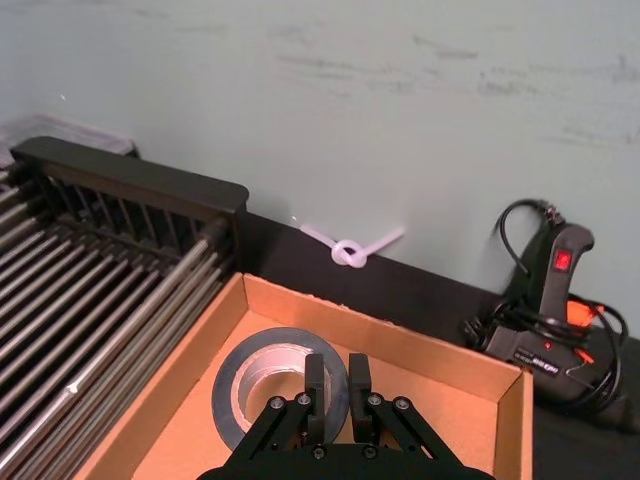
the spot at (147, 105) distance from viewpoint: 37.7cm
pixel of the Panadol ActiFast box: not in the image
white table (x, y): no white table visible
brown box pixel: (420, 350)
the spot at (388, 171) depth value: 30.3cm
